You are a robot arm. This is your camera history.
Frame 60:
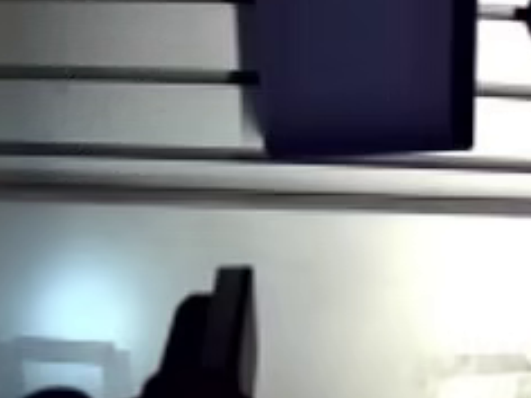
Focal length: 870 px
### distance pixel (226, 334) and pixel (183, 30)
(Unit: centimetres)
38.9 cm.

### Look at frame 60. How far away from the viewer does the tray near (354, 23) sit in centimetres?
49.9 cm.

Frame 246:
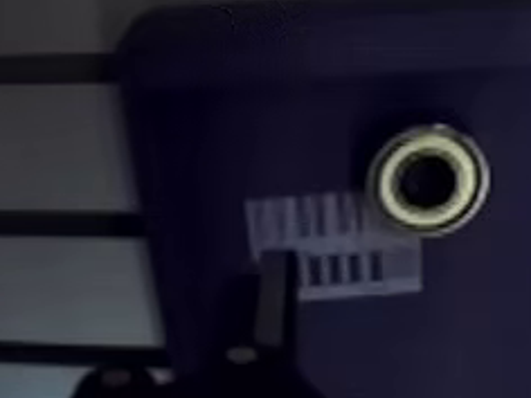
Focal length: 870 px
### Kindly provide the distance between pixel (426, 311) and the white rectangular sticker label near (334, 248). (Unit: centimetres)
3.8 cm.

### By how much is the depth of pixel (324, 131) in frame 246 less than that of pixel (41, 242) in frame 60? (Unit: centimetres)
30.7 cm.

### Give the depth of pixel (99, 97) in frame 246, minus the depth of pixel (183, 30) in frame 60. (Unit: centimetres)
-26.1 cm.

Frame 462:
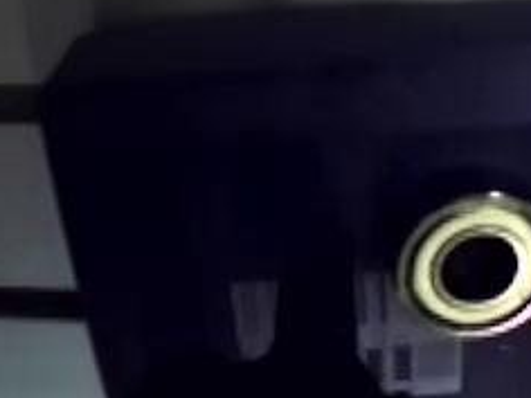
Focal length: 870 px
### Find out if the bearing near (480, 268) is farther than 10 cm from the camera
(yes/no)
Yes.

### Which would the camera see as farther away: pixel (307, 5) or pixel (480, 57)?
Pixel (307, 5).

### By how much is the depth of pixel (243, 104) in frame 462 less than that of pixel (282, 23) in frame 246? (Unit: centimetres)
6.9 cm.

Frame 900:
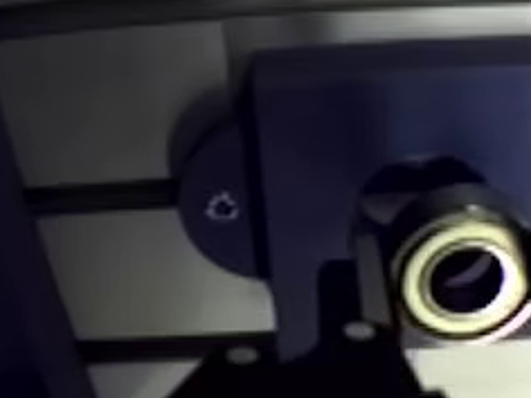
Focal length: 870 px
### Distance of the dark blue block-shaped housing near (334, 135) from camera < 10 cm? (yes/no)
No.

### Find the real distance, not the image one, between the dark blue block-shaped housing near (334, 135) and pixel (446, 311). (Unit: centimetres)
4.7 cm.

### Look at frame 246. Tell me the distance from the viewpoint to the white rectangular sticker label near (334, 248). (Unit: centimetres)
25.6 cm.

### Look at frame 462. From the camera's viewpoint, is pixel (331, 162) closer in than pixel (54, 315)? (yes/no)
Yes.

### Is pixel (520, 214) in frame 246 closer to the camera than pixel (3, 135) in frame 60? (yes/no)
Yes.

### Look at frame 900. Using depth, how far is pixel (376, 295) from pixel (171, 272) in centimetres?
10.0 cm.

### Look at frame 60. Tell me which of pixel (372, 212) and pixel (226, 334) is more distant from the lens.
Pixel (372, 212).

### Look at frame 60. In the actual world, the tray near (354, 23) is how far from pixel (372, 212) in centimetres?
12.1 cm.

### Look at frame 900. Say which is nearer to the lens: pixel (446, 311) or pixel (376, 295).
Pixel (376, 295).

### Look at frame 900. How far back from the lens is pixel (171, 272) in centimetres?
23.9 cm.

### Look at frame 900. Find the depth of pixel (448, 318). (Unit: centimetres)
17.6 cm.

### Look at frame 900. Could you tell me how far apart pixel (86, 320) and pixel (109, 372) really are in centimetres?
1.9 cm.

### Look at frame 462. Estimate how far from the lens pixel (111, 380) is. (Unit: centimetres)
16.8 cm.

